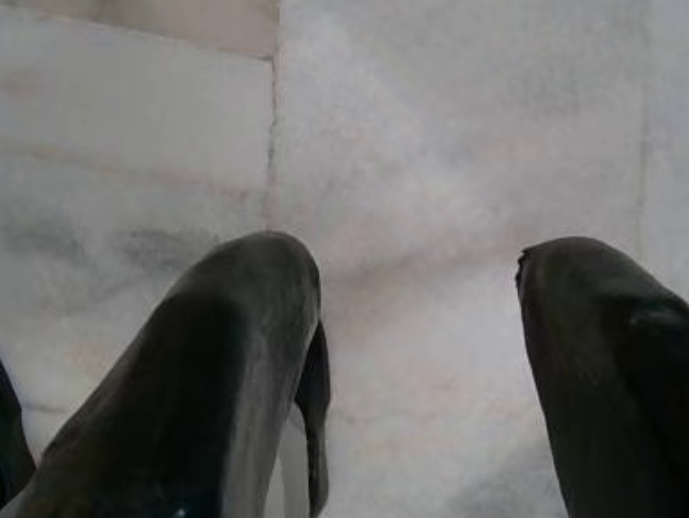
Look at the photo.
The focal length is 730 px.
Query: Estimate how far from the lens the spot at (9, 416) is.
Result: 0.641 meters
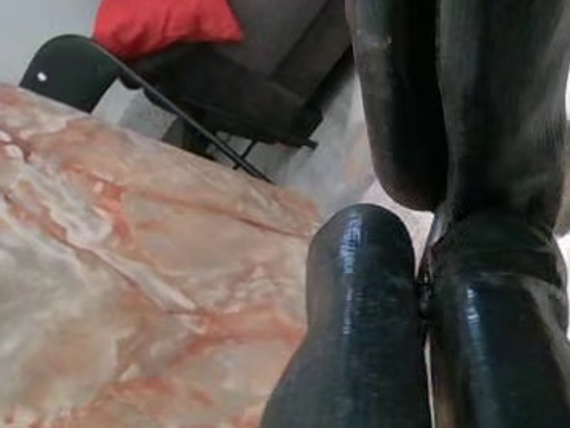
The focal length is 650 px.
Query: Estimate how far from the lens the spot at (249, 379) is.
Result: 0.795 meters
